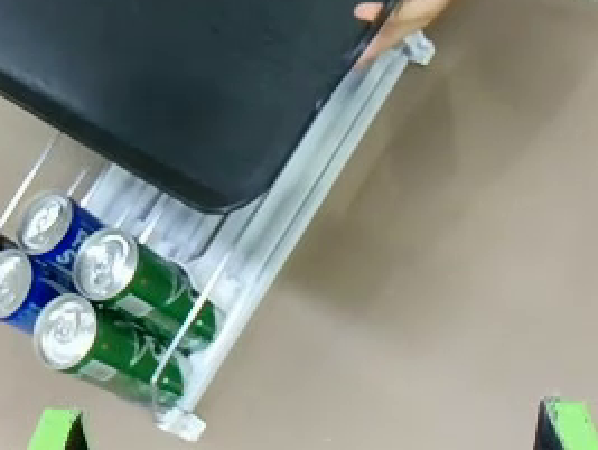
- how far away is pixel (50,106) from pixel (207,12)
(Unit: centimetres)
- About 13.7 cm, straight-line.
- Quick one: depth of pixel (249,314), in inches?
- It's about 25.3 in away.
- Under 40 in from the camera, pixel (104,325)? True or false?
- True
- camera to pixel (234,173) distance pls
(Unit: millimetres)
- I'd estimate 498 mm.
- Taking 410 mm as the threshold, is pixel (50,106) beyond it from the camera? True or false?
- True
